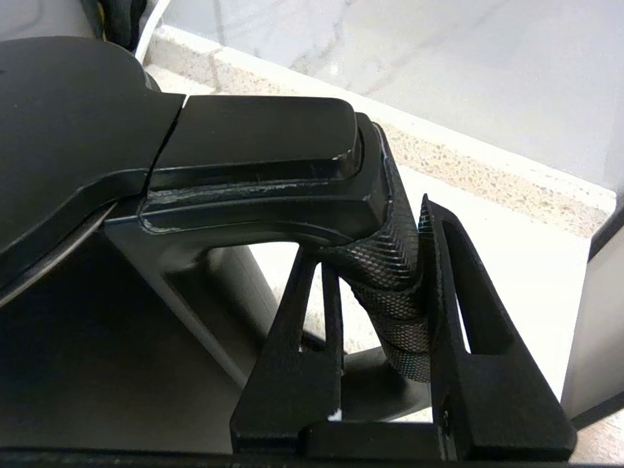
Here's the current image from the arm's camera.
When pixel (511, 48) and pixel (326, 30) are compared by camera distance, the farther is pixel (326, 30).
The offset in depth of pixel (420, 109) relative to pixel (591, 92) is 8.7 centimetres.
Looking at pixel (621, 342) and pixel (496, 34), the one further back is pixel (621, 342).
The estimated depth of pixel (422, 30) from the camera is 32.2 centimetres.
From pixel (326, 30) to pixel (591, 92) it is 21.8 centimetres.
From pixel (621, 342) to pixel (422, 30) it is 42.0 centimetres.
